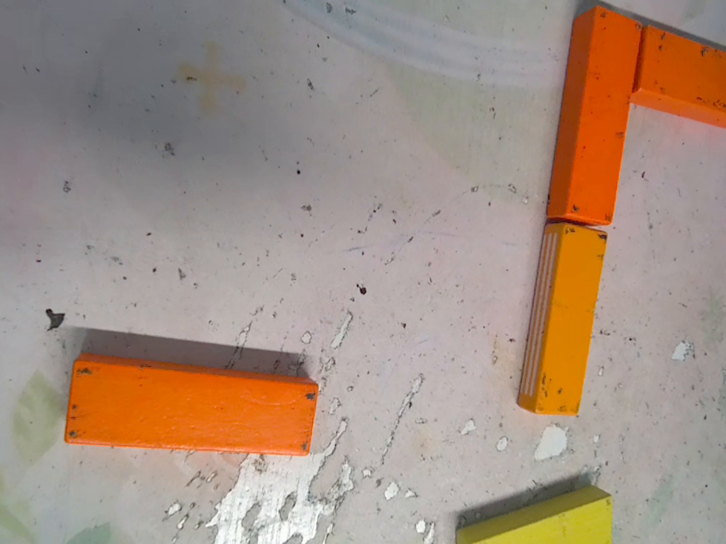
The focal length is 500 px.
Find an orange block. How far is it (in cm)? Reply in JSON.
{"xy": [137, 402], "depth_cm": 18.0}
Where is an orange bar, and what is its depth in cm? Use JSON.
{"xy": [695, 81], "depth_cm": 24.9}
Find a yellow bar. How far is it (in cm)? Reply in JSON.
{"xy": [538, 538], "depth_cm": 25.4}
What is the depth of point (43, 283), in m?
0.177
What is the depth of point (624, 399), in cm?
28.0
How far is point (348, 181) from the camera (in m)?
0.210
